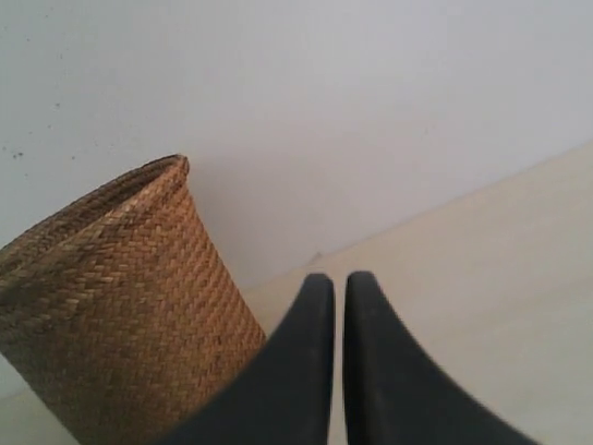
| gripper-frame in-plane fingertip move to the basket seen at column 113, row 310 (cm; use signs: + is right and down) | (-19.4, 21.1) |
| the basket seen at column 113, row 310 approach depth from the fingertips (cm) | 30.0 |
